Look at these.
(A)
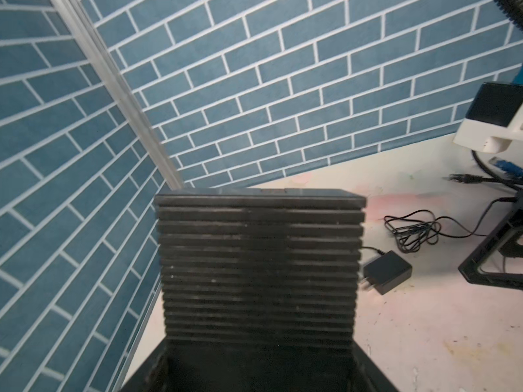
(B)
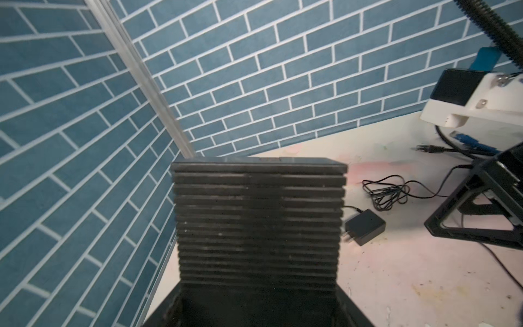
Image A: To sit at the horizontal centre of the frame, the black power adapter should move left.
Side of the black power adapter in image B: right.
